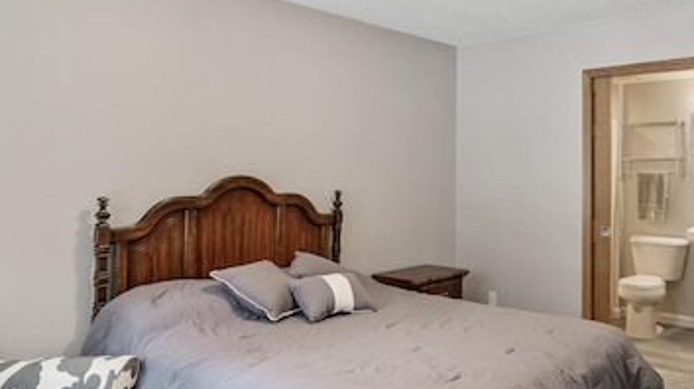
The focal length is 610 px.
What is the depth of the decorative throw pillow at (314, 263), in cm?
354.5
